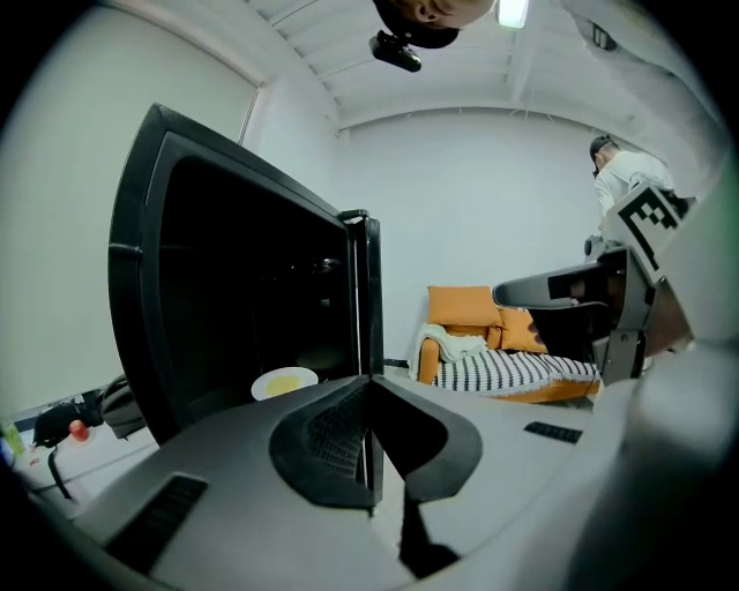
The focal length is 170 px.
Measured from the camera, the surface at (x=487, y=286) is 125.1 centimetres away.
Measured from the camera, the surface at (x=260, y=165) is 13.1 centimetres away.
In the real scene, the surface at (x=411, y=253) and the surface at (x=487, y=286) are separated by 71.8 centimetres, point to point.
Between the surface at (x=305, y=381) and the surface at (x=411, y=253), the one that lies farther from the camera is the surface at (x=411, y=253).
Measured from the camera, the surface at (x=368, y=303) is 36.9 centimetres away.
